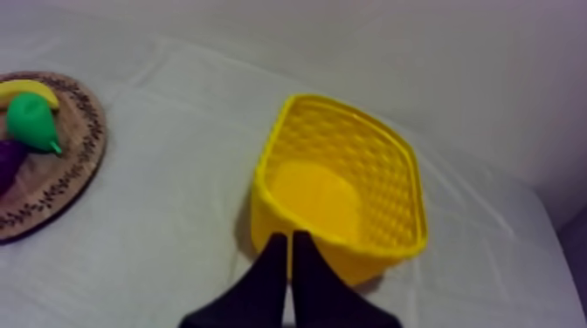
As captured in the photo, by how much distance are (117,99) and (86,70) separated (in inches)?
4.05

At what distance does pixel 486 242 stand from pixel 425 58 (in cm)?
35.0

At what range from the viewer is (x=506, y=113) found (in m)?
0.630

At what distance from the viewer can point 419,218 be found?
338mm

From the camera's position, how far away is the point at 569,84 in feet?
1.837

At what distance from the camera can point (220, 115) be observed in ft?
1.641

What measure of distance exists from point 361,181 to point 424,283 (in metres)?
0.164

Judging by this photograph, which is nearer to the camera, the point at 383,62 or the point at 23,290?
the point at 23,290

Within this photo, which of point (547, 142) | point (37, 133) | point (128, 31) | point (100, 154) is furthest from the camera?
point (547, 142)

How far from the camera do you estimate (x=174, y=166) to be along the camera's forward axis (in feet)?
1.322

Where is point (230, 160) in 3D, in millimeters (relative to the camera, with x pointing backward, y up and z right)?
(-443, 7, -96)

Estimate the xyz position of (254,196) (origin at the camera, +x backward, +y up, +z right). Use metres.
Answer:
(-0.292, -0.027, -0.042)

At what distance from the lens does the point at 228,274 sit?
33.0 centimetres

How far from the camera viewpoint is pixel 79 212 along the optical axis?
0.308m

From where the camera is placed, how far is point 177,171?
15.71 inches

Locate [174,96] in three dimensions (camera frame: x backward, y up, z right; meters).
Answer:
(-0.493, 0.107, -0.199)

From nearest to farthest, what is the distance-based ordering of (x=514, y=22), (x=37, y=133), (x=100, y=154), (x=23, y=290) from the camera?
1. (x=23, y=290)
2. (x=37, y=133)
3. (x=100, y=154)
4. (x=514, y=22)

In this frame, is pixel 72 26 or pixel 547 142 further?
pixel 547 142

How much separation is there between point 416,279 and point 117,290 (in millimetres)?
348

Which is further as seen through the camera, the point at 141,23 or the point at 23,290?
the point at 141,23

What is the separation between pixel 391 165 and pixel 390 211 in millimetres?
66

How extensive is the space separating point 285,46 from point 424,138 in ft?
1.094

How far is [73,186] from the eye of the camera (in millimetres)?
313
